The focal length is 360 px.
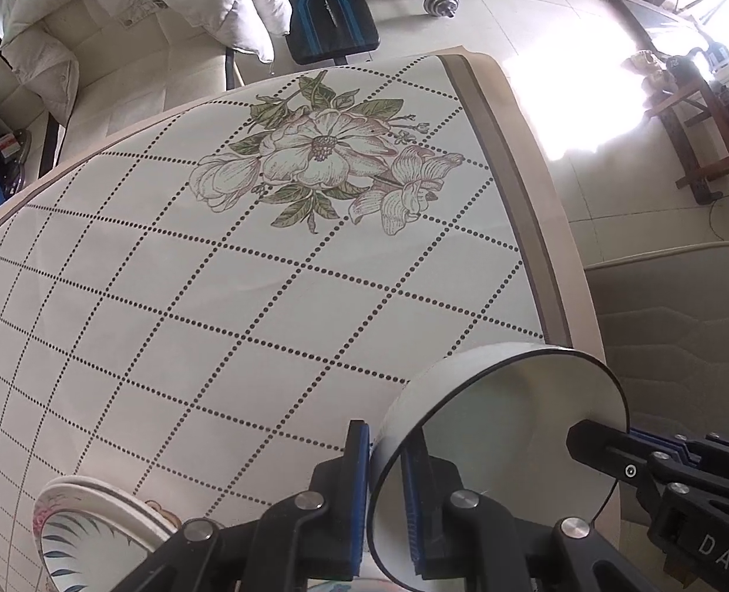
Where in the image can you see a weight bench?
(326, 0)

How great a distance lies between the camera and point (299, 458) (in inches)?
8.69

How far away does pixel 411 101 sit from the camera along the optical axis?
251 millimetres

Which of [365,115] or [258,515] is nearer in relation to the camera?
[258,515]

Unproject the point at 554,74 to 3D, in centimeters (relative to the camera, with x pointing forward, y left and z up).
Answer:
(107.8, -72.3, 90.5)

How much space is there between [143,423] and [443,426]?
0.214 m

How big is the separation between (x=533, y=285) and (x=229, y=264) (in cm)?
21.5

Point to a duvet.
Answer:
[143, 7]

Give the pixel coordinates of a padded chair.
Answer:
(701,347)

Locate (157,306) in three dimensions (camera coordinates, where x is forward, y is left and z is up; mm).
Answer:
(225, 147, -4)

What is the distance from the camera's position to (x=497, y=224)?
9.63 inches

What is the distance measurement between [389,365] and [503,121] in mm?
215

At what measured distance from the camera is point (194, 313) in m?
0.226

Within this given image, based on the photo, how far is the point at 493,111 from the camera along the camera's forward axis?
25.5 cm

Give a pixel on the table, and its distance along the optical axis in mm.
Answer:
(202, 301), 227 mm

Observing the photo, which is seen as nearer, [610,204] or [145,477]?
[145,477]

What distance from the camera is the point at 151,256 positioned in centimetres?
22.8

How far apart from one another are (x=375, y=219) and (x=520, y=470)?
0.177m

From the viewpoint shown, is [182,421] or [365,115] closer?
[182,421]

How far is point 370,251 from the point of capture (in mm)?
237

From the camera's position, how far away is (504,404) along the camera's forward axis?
5.51 inches
